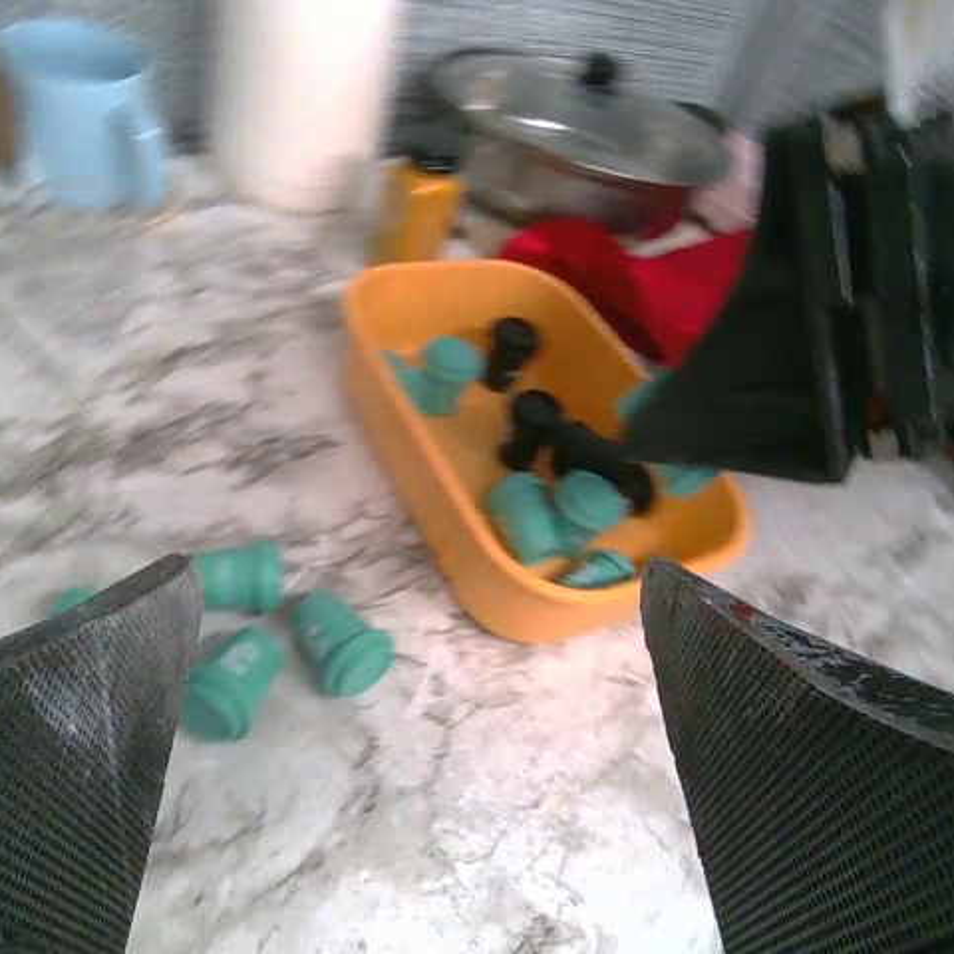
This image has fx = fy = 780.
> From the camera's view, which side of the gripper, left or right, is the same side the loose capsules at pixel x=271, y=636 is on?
Left
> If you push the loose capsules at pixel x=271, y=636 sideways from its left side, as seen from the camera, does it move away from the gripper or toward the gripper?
Toward the gripper
